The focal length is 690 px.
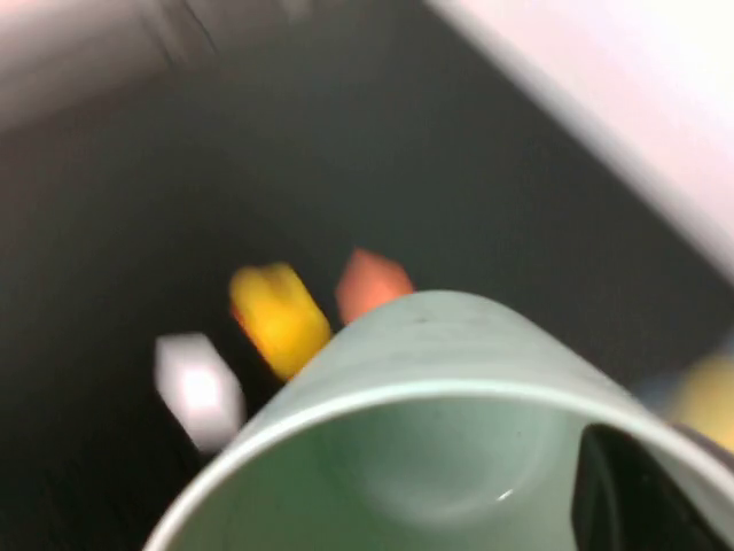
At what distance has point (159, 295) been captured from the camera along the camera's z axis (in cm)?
49.4

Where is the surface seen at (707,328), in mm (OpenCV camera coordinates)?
(236, 30, 472)

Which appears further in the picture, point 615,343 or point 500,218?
point 500,218

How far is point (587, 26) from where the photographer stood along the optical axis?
1.985 feet

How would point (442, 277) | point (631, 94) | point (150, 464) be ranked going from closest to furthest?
point (150, 464) → point (442, 277) → point (631, 94)

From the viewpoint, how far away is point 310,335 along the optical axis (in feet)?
1.543

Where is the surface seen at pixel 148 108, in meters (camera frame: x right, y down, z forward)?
(-0.180, -0.152, 0.602)

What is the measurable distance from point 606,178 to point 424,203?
5.75 inches

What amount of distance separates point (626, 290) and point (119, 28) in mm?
517

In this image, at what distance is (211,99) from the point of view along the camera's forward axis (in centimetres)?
60.6

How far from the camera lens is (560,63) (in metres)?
0.634

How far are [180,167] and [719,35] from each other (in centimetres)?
42.6

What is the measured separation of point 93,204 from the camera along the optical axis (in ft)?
1.773

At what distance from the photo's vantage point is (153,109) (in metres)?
0.601

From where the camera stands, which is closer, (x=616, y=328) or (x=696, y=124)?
(x=616, y=328)

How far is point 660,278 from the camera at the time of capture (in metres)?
0.494

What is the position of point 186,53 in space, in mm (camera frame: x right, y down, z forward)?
(-158, -213, 643)

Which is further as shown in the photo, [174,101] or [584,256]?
[174,101]

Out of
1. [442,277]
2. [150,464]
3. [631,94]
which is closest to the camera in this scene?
[150,464]

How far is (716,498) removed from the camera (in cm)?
9.4

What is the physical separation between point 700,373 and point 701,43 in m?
0.258

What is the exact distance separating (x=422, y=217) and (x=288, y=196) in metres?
0.106

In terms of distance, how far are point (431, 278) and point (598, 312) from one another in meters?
0.115
